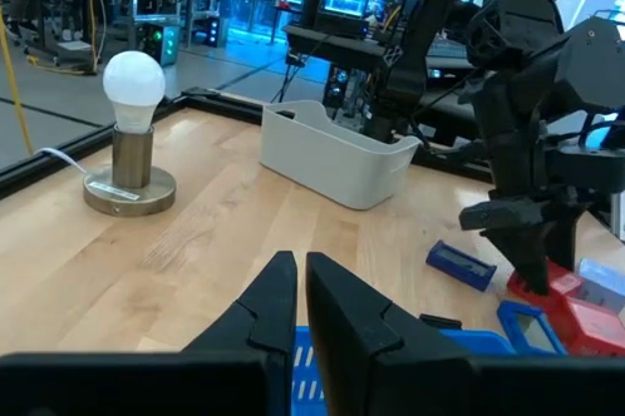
The physical length of the lamp bulb at <134, 82> comes to roughly 76 millimetres.
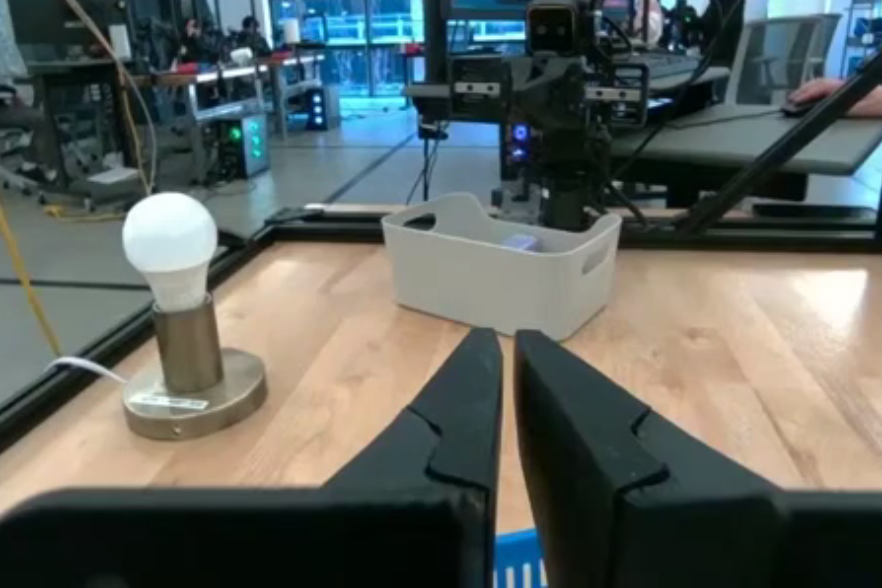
The physical length of the white bulb at <168, 229> comes to roughly 78 millimetres.
